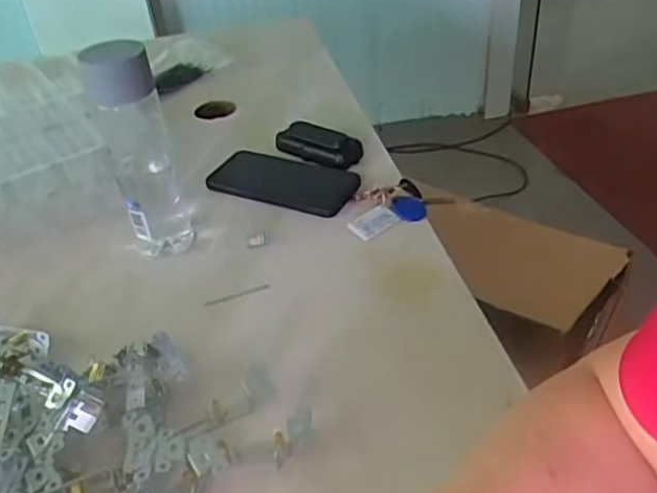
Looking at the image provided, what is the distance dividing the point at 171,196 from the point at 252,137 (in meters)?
0.240

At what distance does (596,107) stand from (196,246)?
2376 mm

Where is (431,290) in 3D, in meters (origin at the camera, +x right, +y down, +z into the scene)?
(0.090, 0.038, 0.548)

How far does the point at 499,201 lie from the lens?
209.0 centimetres

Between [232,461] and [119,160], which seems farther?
[119,160]

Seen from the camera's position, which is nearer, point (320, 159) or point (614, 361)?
point (614, 361)

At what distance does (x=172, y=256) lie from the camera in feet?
2.066

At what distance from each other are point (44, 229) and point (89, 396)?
0.878 feet

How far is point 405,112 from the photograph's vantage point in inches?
101.11

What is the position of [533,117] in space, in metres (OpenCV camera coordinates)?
(0.898, -0.565, 2.757)

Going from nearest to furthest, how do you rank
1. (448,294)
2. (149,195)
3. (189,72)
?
(448,294), (149,195), (189,72)

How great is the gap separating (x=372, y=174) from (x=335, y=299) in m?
0.223

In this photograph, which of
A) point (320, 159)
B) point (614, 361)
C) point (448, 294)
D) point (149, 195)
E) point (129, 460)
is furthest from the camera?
point (320, 159)

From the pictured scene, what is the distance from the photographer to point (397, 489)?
40.3 cm

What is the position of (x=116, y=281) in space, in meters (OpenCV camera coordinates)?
(-0.202, 0.033, 0.597)

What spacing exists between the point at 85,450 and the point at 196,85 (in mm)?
637

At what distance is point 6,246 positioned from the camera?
25.06 inches

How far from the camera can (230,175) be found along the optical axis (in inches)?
30.69

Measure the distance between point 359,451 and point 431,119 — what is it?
242.9cm

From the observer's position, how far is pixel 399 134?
8.670 feet

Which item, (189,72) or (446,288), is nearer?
(446,288)

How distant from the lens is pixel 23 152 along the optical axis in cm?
71.7

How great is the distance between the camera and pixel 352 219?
2.127 ft
